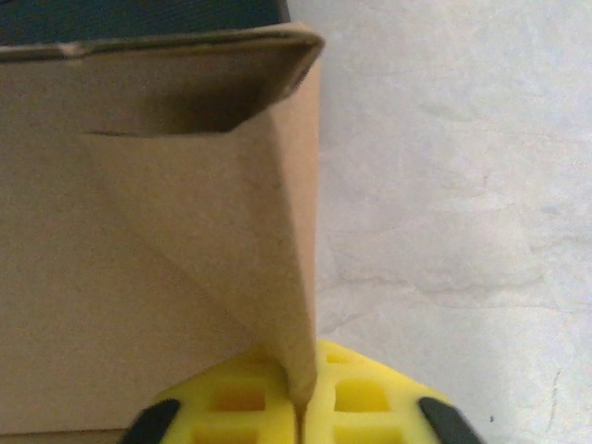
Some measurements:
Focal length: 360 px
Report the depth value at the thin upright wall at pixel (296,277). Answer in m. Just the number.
0.060
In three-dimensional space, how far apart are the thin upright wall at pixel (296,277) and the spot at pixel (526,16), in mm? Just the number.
376
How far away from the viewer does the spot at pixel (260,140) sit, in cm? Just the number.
4.8
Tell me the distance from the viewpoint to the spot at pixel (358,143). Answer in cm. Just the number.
31.8
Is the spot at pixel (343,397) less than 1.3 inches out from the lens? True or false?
False
